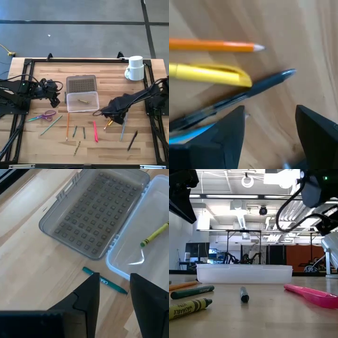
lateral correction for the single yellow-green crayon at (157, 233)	Right.
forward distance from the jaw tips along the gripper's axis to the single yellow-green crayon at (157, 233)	18.7 cm.
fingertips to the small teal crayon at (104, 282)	Left: 0.8 cm; down: 7.8 cm; forward: 13.5 cm.
